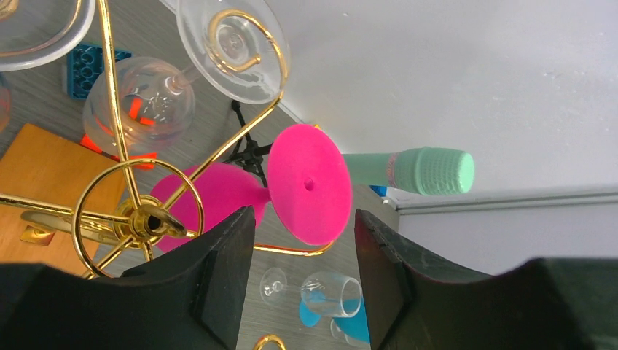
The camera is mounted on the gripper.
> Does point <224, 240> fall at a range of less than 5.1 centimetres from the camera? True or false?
false
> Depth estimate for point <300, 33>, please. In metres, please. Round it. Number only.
0.53
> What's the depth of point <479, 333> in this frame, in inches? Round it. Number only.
2
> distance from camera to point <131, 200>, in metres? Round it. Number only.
0.14
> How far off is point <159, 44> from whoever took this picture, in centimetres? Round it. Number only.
49
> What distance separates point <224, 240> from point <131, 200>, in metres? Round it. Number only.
0.07
